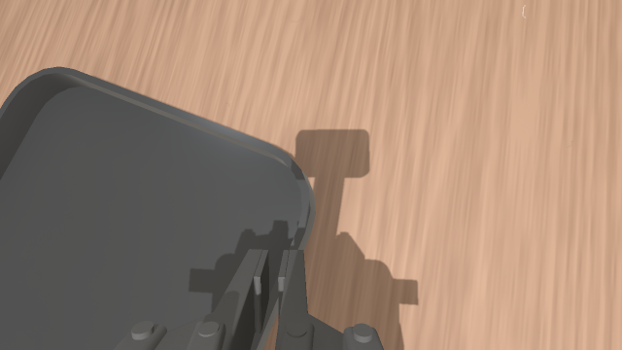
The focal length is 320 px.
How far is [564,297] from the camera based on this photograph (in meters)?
0.161

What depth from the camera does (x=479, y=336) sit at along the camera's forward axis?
0.163 meters

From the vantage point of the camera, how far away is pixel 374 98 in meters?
0.197

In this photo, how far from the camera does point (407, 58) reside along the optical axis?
0.199 metres

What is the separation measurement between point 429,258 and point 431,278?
11 mm

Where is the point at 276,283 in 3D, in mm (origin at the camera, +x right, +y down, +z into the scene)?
(-18, 55, 161)

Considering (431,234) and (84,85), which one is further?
(84,85)

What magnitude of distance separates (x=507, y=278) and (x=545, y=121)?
0.299 feet

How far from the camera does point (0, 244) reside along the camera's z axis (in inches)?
8.28

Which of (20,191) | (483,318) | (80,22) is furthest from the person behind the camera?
(80,22)

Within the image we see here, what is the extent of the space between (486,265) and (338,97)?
0.419ft

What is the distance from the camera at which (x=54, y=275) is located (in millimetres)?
200

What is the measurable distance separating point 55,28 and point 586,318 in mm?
392

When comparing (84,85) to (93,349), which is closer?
(93,349)

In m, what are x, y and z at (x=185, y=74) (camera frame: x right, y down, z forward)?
(-0.087, -0.070, 0.220)

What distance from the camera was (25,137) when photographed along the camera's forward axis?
0.225 metres

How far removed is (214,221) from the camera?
0.192m

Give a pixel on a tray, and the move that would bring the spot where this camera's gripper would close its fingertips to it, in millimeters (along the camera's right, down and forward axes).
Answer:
(130,213), offset (-101, -14, 79)
